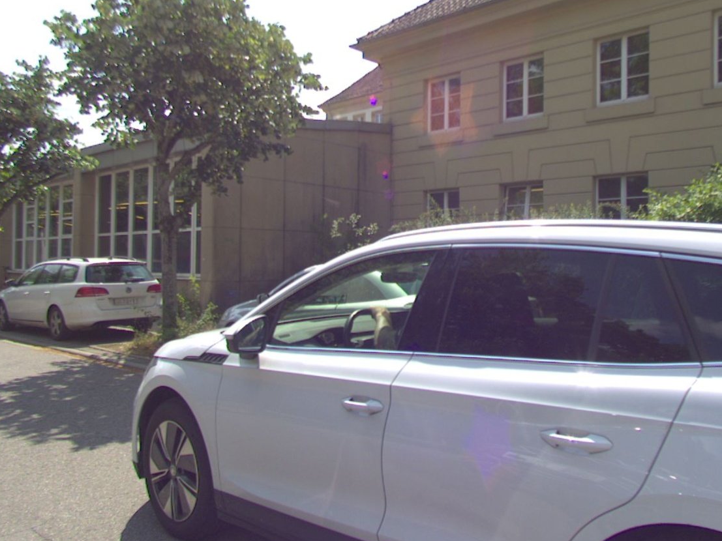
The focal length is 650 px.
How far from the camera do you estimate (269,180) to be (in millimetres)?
16248

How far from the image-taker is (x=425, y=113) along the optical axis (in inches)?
732

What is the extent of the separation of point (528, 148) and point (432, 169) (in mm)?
3079

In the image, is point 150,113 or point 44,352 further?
point 150,113

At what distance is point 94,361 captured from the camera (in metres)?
10.0

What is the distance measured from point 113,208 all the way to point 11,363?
36.2 feet

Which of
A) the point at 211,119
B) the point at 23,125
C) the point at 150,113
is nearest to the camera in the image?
the point at 211,119

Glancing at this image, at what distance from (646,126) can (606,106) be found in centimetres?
104

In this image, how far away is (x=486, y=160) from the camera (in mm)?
16885

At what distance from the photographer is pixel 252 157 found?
10.4 m

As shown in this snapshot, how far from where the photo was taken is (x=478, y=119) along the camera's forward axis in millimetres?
17027

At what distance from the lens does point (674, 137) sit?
1345 cm

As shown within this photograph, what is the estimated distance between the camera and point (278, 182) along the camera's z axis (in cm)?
1643

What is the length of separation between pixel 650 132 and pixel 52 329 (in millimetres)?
12615

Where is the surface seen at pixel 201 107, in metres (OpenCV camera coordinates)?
(-2.52, -2.52, 10.42)

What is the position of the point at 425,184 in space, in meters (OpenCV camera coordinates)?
(1.86, -2.37, 18.37)

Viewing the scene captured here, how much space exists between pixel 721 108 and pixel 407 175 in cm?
850

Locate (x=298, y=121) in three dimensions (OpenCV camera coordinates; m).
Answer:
(-0.97, -2.30, 10.26)

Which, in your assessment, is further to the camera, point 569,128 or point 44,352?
point 569,128

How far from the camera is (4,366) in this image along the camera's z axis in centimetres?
951

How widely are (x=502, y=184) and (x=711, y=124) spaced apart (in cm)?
521

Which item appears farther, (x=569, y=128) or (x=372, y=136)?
(x=372, y=136)

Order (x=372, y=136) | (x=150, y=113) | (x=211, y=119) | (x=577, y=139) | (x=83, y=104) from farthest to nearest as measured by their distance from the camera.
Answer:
1. (x=372, y=136)
2. (x=577, y=139)
3. (x=150, y=113)
4. (x=83, y=104)
5. (x=211, y=119)
